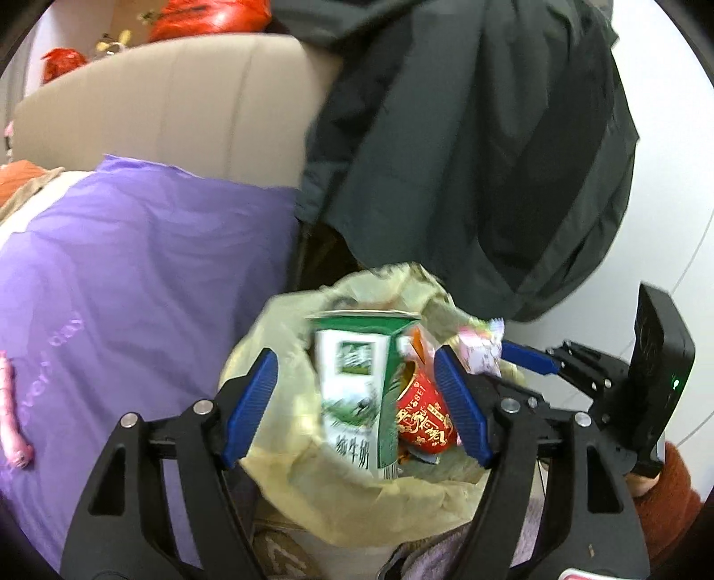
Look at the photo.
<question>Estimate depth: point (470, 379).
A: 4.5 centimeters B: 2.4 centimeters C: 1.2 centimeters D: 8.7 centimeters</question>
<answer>D</answer>
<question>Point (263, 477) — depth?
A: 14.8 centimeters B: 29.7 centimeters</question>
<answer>A</answer>
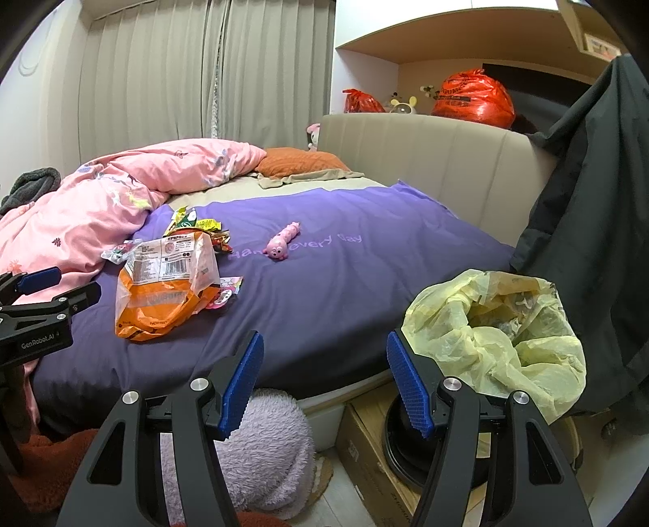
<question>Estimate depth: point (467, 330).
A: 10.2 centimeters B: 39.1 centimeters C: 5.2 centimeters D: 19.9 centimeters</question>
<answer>D</answer>
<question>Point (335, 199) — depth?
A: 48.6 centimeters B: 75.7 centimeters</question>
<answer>B</answer>
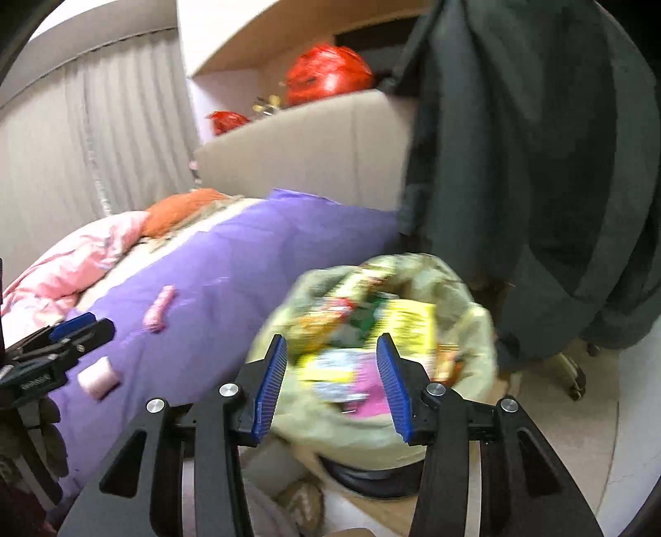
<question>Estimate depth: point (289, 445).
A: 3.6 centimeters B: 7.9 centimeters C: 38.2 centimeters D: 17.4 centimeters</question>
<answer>C</answer>
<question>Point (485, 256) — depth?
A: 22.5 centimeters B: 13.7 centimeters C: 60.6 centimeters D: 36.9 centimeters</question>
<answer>D</answer>
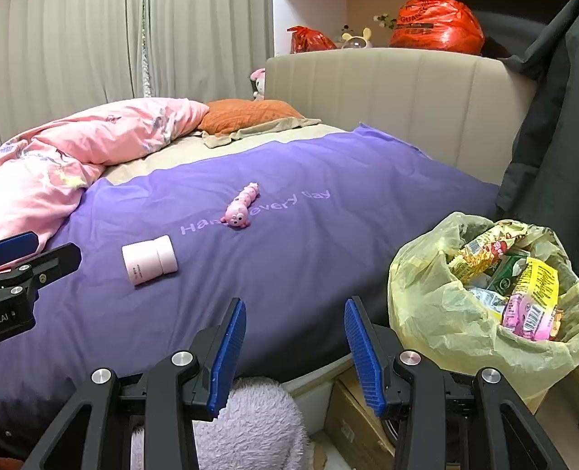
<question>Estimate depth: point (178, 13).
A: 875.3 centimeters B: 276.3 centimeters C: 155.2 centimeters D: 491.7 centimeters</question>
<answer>C</answer>
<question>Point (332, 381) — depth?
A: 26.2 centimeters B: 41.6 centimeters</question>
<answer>B</answer>
